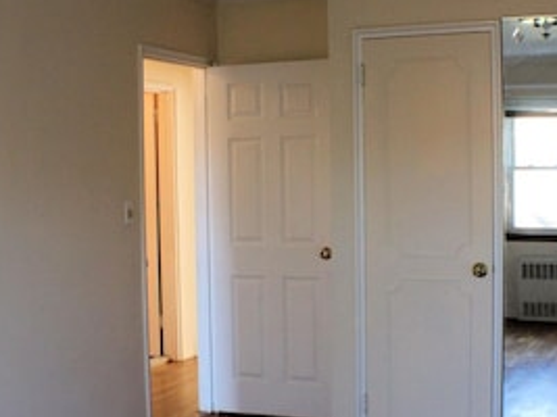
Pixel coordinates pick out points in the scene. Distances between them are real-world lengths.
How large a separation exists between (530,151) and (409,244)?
29.0 inches

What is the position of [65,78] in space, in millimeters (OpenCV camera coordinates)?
(-963, -589, 4099)

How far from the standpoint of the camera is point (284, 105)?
5135 millimetres

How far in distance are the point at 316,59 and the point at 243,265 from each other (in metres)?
1.26

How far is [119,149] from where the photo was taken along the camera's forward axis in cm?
447

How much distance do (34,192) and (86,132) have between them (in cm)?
46

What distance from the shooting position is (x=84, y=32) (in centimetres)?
423

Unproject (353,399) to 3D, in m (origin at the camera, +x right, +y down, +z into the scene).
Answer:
(0.37, 0.94, 4.43)

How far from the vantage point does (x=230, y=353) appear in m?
5.34

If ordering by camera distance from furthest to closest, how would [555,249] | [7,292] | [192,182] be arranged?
[192,182] > [555,249] > [7,292]

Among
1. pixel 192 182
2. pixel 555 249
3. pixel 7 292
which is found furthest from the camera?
pixel 192 182

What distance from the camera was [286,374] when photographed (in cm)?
521

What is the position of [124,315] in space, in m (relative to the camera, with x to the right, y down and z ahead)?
(-0.77, 0.54, 4.49)

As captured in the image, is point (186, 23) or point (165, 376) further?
point (165, 376)

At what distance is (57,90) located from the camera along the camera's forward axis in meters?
4.05

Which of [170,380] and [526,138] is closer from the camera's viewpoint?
[526,138]

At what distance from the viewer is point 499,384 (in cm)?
420

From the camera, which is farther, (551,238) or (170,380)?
(170,380)

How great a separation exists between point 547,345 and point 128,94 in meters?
2.44

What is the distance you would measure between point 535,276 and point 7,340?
2.53 metres

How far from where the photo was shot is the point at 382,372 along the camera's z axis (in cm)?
439

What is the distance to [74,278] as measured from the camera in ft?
13.6

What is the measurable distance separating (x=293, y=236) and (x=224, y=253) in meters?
0.44
